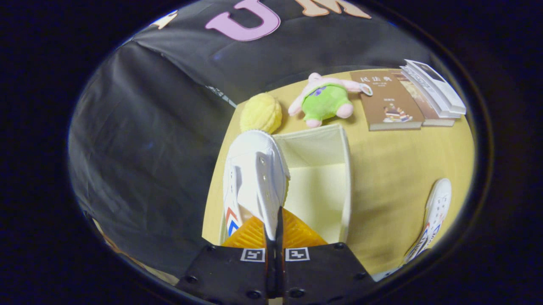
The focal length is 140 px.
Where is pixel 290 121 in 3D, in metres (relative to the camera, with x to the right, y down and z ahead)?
(0.053, -0.140, 0.453)

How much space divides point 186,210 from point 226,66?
872 millimetres

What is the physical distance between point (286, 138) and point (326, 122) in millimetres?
214

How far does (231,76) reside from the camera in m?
0.618

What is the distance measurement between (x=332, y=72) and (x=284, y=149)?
0.599 metres

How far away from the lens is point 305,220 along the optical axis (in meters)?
0.297

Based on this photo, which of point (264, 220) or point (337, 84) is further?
point (337, 84)

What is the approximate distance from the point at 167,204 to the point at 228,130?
1.738ft

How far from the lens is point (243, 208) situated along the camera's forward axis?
0.121 m

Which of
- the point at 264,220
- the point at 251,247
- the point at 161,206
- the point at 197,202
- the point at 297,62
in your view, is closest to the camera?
the point at 251,247

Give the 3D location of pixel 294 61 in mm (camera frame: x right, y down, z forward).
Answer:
(93, -527, 505)

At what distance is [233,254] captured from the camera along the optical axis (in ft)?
0.196

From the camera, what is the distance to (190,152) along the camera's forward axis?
1.994 feet

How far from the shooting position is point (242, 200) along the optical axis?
4.80 inches

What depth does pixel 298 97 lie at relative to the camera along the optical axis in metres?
0.369

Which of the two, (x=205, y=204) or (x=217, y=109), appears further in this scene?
(x=217, y=109)

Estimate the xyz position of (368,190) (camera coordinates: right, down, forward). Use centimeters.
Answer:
(20.6, 8.2, 24.8)

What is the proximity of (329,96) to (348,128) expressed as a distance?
110mm

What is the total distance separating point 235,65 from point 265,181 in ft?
2.421

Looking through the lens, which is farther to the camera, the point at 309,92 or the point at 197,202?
the point at 197,202

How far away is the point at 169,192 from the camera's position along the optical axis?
0.490m

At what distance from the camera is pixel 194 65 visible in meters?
0.507

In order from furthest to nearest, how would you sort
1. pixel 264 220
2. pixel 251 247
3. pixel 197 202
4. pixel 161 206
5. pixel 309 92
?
pixel 197 202, pixel 161 206, pixel 309 92, pixel 264 220, pixel 251 247
